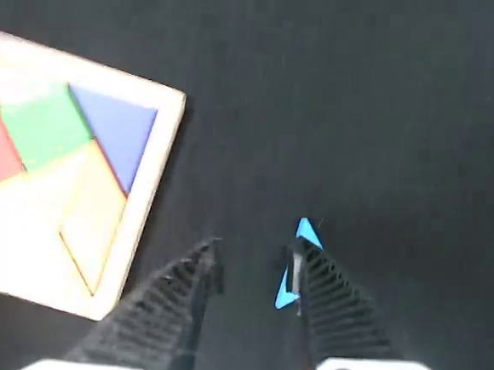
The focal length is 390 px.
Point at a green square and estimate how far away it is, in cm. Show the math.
Location: (46, 128)
Endpoints: (12, 140), (77, 109)
Span in pixels = sqrt((77 - 12)^2 + (140 - 109)^2) = 72 px
Real span: about 3.5 cm
Distance from the camera = focal length * real span / span in pixels = 390 * 3.5 / 72 = 19.0 cm
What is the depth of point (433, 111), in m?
0.212
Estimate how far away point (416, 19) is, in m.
0.215
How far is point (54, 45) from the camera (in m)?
0.198
